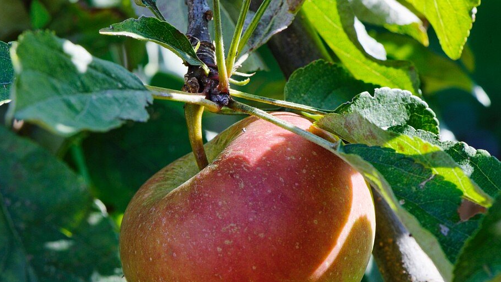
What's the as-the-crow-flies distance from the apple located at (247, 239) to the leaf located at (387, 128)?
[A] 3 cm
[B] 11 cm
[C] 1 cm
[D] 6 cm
D
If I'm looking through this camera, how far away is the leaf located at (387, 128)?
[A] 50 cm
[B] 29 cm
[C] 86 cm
B
